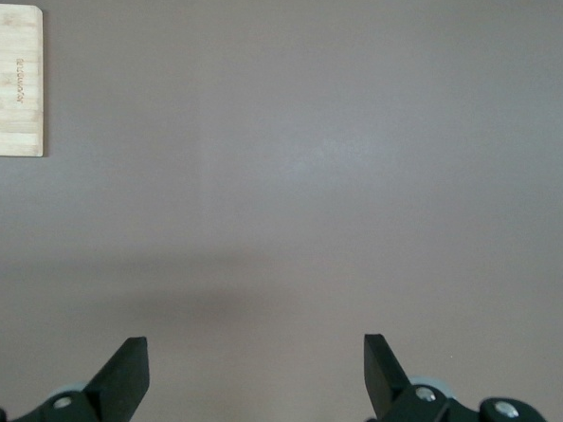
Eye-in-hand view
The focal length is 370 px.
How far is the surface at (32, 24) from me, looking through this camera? 58.4 centimeters
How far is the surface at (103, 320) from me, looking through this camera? 62.1 centimeters
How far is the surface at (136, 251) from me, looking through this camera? 61.7 centimeters
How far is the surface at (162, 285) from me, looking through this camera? 62.1 centimeters
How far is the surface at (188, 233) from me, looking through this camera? 61.9 centimeters
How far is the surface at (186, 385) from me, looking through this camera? 63.2 centimeters
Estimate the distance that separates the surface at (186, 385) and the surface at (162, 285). 17.8 centimeters
